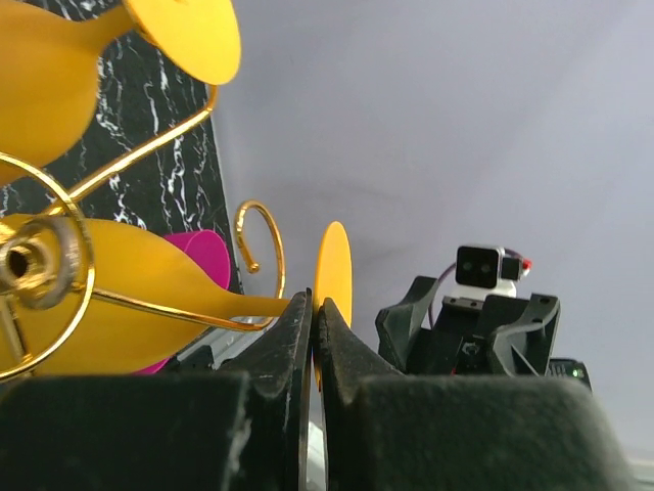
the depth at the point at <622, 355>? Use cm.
~61.8 cm
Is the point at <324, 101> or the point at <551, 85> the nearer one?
the point at <551, 85>
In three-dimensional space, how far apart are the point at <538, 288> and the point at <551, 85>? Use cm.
~30.5 cm
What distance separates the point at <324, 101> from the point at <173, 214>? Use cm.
~31.4 cm
